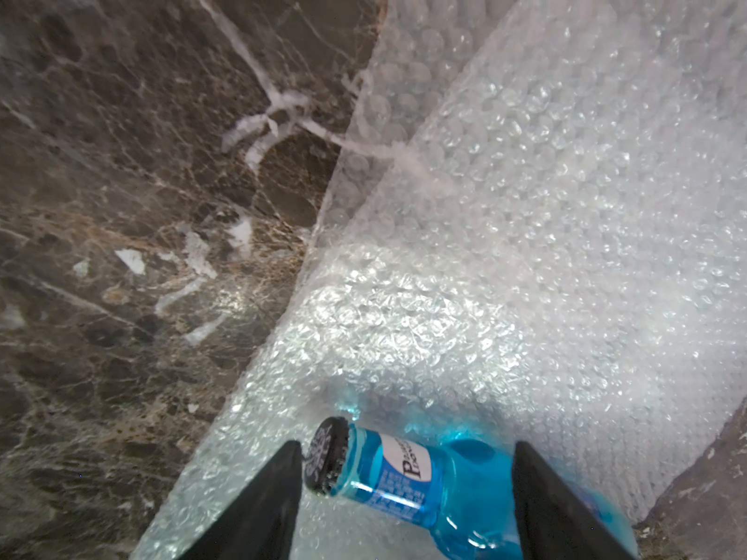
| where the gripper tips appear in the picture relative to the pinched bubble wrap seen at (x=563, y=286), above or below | below |
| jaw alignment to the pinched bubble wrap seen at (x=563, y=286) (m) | right by 0.083, up by 0.011 |
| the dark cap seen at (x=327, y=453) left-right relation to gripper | left |
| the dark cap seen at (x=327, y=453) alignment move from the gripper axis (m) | left by 0.031, down by 0.026 |
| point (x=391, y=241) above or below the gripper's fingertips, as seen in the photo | above |
